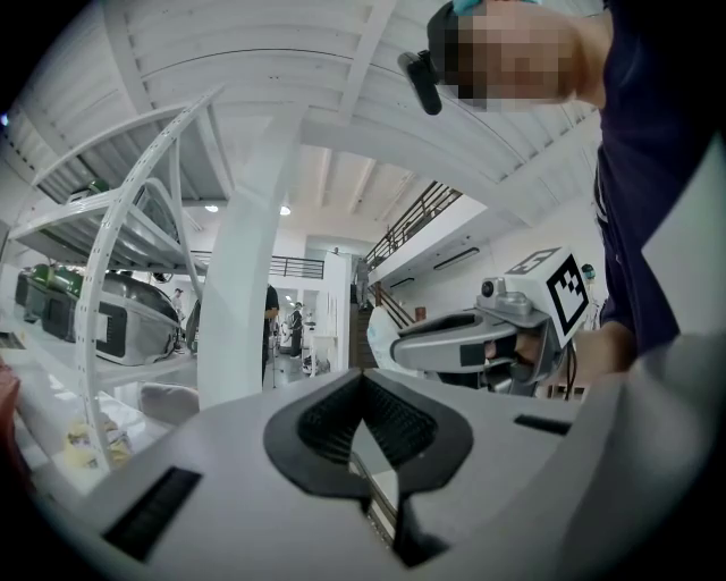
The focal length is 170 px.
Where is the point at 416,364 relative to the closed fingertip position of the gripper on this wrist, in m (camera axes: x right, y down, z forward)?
(0.037, 0.011, 0.022)

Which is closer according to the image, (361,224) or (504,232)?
(504,232)

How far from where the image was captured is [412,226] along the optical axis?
4.170 metres

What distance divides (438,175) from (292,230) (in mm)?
5848

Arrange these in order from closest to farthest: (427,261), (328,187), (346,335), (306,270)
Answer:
1. (346,335)
2. (427,261)
3. (328,187)
4. (306,270)

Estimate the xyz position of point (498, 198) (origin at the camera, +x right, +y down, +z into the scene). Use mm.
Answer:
(1797, -1191, 1764)

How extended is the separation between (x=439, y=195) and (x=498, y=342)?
4002mm

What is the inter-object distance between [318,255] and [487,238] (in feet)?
18.520

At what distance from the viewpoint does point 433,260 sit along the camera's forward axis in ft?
13.806

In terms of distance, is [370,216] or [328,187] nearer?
[328,187]

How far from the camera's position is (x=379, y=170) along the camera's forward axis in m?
4.713

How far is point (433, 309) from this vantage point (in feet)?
14.801

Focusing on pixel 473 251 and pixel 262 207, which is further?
pixel 473 251

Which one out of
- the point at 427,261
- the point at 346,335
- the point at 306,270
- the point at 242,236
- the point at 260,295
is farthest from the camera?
the point at 306,270

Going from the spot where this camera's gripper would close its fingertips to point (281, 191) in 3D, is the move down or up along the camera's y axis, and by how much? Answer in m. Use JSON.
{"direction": "up", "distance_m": 0.623}

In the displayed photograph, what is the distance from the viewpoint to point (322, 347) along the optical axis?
3.466 metres

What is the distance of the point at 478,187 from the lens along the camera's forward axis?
1645 millimetres

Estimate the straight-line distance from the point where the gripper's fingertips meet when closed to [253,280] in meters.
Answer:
0.687

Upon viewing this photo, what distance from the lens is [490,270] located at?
308.6cm

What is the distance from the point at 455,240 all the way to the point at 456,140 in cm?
219.0

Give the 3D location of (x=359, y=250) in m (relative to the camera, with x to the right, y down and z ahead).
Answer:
(-0.166, -1.538, 6.905)

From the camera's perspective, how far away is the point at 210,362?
0.497 metres

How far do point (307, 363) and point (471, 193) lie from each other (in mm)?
3955

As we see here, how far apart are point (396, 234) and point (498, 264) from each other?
2974mm

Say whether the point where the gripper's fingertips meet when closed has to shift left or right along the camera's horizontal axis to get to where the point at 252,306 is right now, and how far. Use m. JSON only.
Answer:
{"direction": "left", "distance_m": 0.453}

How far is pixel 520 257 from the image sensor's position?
8.233 ft

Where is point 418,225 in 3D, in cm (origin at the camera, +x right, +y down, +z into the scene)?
(131.1, -149.2, 384.2)
